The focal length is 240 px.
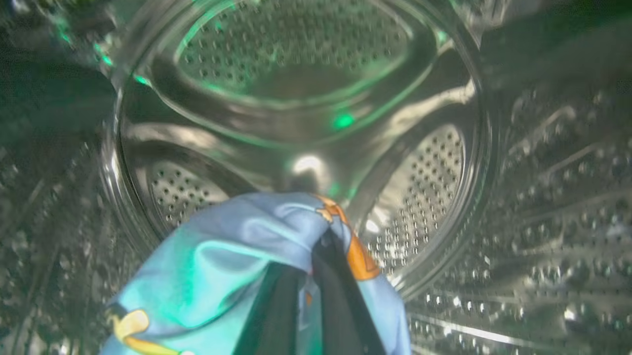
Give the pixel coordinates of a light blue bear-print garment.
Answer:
[232, 257]

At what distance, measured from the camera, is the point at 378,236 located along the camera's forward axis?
33.9 cm

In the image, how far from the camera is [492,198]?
0.31 m

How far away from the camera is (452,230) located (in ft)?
1.14

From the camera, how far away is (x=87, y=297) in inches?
9.18

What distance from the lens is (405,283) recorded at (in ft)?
1.27
